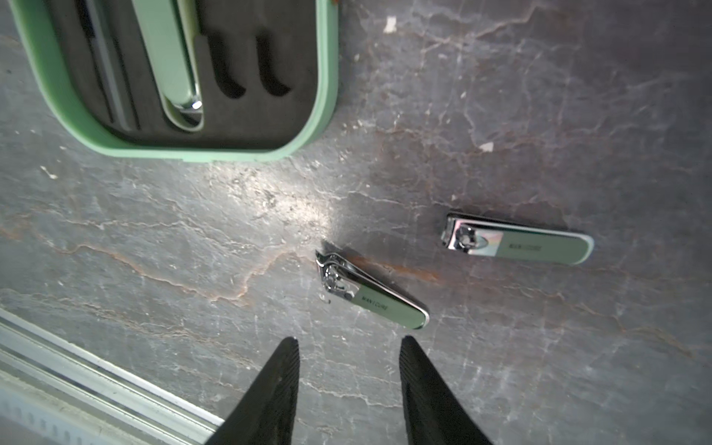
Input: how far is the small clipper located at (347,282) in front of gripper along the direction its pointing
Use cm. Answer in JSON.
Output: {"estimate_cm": 3.1}
